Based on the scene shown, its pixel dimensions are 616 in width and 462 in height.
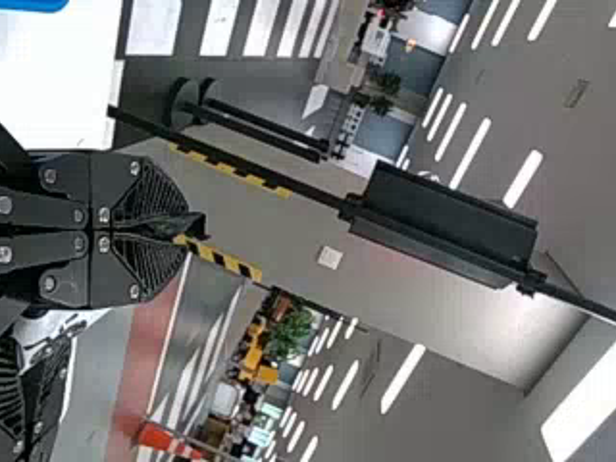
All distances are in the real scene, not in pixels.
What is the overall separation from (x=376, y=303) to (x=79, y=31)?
7.448 feet

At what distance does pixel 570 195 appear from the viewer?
9.920 ft

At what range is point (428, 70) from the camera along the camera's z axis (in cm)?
1012.2

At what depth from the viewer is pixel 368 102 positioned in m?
10.311

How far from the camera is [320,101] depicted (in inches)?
268.10

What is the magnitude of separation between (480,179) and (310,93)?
266.4 centimetres

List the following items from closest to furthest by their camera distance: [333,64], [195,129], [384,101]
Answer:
1. [195,129]
2. [333,64]
3. [384,101]

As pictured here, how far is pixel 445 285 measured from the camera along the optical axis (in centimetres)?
239.3

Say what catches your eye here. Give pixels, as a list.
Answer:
- packet (189, 226)

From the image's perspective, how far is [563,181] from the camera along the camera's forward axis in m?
3.223

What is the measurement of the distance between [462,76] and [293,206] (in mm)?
7286

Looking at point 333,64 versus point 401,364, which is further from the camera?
point 333,64

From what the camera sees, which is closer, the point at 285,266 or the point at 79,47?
the point at 79,47

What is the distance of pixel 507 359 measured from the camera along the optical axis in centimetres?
247.1

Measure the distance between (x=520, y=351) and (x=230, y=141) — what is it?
7.062 ft

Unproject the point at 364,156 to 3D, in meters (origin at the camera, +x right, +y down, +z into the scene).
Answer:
(1.490, -1.950, 10.914)

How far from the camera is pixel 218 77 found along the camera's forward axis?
2679 mm

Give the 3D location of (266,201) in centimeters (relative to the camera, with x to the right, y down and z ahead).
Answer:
(-24.1, -17.5, 244.2)
